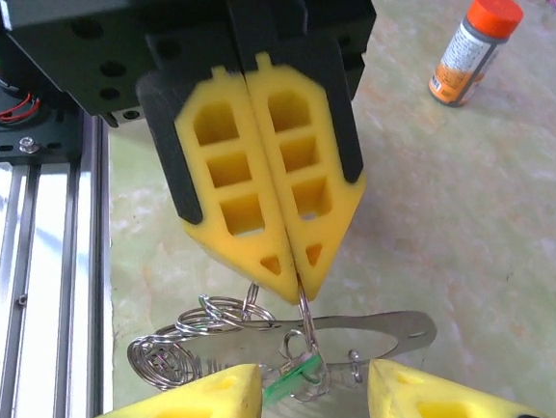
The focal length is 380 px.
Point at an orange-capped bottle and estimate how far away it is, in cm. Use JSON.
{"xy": [490, 21], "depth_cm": 36.4}
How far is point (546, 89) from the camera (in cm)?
51.1
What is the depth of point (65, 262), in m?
0.278
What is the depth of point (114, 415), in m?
0.067
